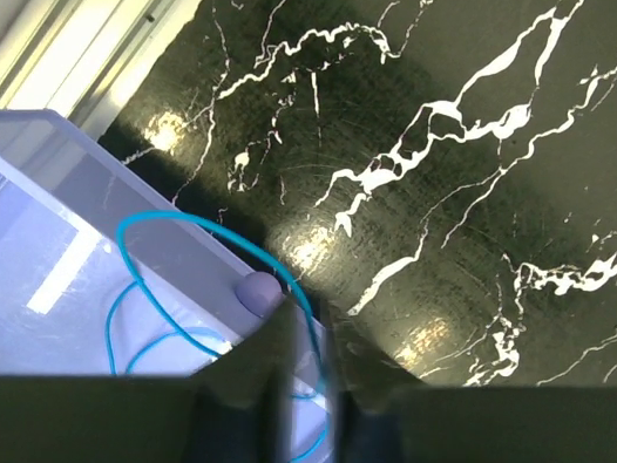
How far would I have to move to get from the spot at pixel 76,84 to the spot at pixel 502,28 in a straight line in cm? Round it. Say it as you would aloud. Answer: Nineteen centimetres.
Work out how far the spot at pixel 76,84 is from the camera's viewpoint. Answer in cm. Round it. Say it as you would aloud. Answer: Twenty centimetres.
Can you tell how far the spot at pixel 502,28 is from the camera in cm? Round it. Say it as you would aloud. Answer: Twenty-one centimetres.
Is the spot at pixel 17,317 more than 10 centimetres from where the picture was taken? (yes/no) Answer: Yes.
